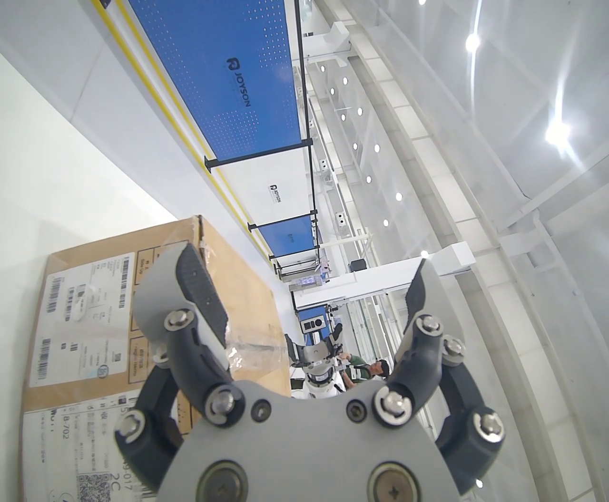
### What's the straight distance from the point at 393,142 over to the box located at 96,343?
7.81 m

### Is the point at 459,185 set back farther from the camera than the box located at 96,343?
Yes

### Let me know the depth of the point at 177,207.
1.64 m

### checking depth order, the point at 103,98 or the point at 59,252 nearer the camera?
The point at 59,252

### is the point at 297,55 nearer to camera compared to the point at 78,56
No

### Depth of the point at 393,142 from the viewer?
6.71 m

